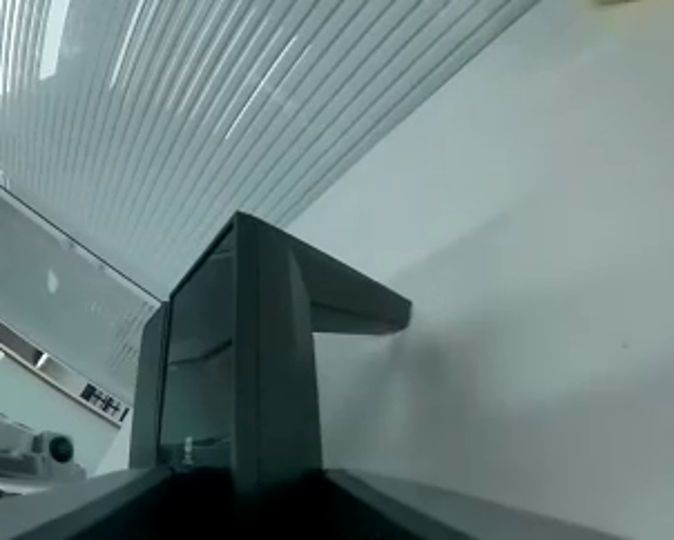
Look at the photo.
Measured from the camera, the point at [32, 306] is 91 cm away.
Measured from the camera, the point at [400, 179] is 33 cm away.
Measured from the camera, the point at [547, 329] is 12 cm away.
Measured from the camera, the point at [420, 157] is 33 cm away.
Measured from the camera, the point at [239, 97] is 45 cm away.
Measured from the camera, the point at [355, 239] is 33 cm away.
